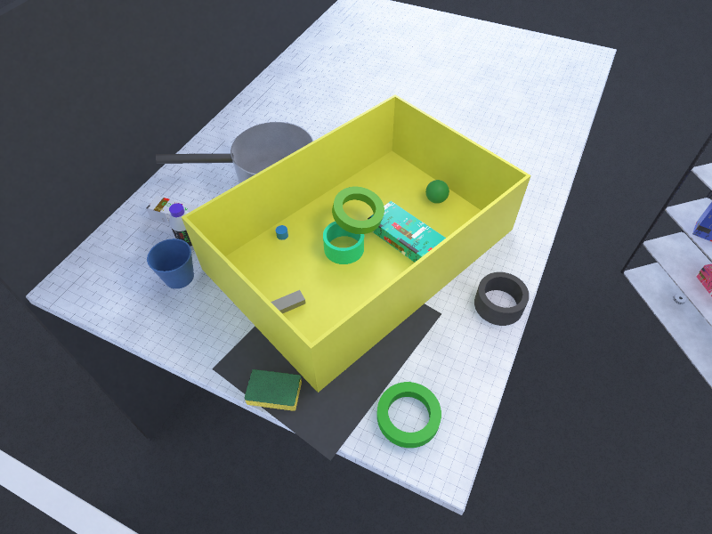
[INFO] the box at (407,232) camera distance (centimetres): 116.7
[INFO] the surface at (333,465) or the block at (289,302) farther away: surface at (333,465)
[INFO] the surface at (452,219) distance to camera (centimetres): 124.0
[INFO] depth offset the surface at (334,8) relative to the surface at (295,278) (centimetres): 75.2
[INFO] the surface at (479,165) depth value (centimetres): 117.6
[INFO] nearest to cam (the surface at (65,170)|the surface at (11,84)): surface at (11,84)
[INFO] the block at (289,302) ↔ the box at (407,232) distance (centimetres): 30.7
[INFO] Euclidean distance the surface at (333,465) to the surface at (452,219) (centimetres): 97.2
